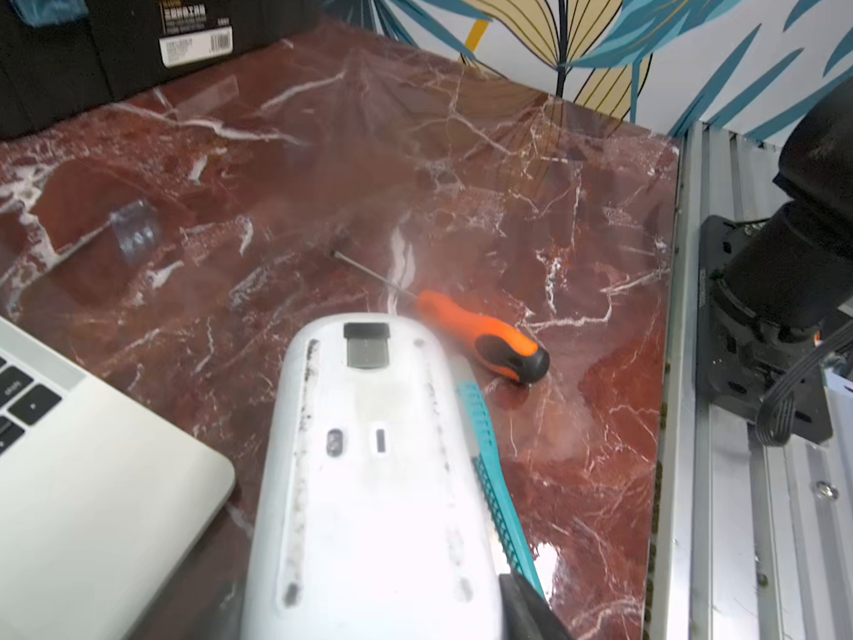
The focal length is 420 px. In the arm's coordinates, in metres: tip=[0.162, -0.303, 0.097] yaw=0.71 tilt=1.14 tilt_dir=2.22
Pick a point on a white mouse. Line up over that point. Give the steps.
White mouse: pixel (370, 627)
Where the gripper would land: (373, 589)
Gap right in the picture: about -0.003 m
Gap up in the picture: about -0.009 m
Picture right, in the arm's axes = (cos(yaw), sin(yaw)) = (cos(0.71), sin(0.71)) = (0.758, 0.652)
Picture up, in the arm's axes = (-sin(yaw), cos(yaw)) = (-0.652, 0.758)
Move = gap right * picture right + gap up * picture up = -0.003 * (0.758, 0.652) + (-0.009) * (-0.652, 0.758) = (0.004, -0.009) m
Goal = tip + move = (0.162, -0.303) + (0.004, -0.009) = (0.166, -0.312) m
Distance to move = sqrt(0.004^2 + (-0.009)^2) = 0.010 m
Lined up before moving (within 0.02 m)? 0.010 < 0.02, so yes
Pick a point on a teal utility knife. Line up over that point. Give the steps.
Teal utility knife: pixel (479, 427)
Where the gripper would land: (373, 589)
Gap right in the picture: about 0.065 m
Gap up in the picture: about 0.084 m
Picture right, in the arm's axes = (cos(yaw), sin(yaw)) = (cos(0.71), sin(0.71)) = (0.758, 0.652)
Picture up, in the arm's axes = (-sin(yaw), cos(yaw)) = (-0.652, 0.758)
Move = gap right * picture right + gap up * picture up = 0.065 * (0.758, 0.652) + 0.084 * (-0.652, 0.758) = (-0.005, 0.106) m
Goal = tip + move = (0.162, -0.303) + (-0.005, 0.106) = (0.157, -0.197) m
Distance to move = sqrt((-0.005)^2 + 0.106^2) = 0.106 m
Lined up before moving (within 0.02 m)? 0.106 >= 0.02, so no
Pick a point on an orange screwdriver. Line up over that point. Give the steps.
Orange screwdriver: pixel (503, 349)
Where the gripper would land: (373, 589)
Gap right in the picture: about 0.084 m
Gap up in the picture: about 0.127 m
Picture right, in the arm's axes = (cos(yaw), sin(yaw)) = (cos(0.71), sin(0.71)) = (0.758, 0.652)
Picture up, in the arm's axes = (-sin(yaw), cos(yaw)) = (-0.652, 0.758)
Move = gap right * picture right + gap up * picture up = 0.084 * (0.758, 0.652) + 0.127 * (-0.652, 0.758) = (-0.019, 0.151) m
Goal = tip + move = (0.162, -0.303) + (-0.019, 0.151) = (0.143, -0.152) m
Distance to move = sqrt((-0.019)^2 + 0.151^2) = 0.152 m
Lined up before moving (within 0.02 m)? 0.152 >= 0.02, so no
